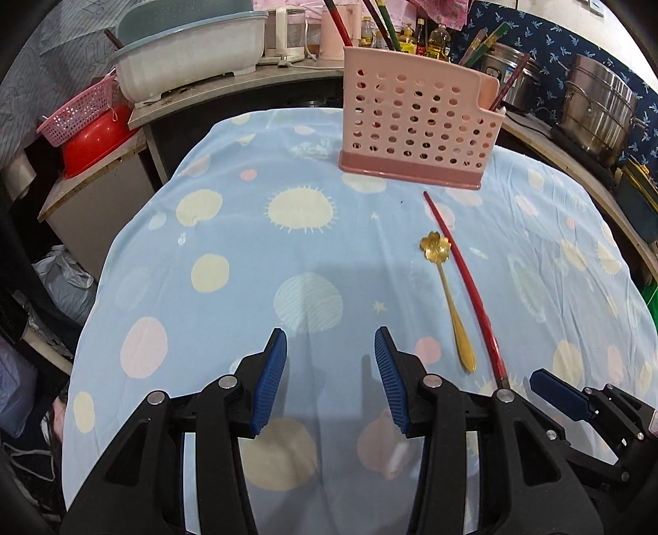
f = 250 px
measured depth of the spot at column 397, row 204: 24 centimetres
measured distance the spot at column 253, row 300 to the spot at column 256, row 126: 30 centimetres
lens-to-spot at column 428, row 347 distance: 16 centimetres
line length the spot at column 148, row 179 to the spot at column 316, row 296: 58 centimetres
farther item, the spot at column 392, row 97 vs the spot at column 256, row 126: the spot at column 256, row 126
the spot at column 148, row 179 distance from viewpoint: 48 centimetres
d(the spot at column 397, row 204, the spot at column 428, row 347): 15 centimetres
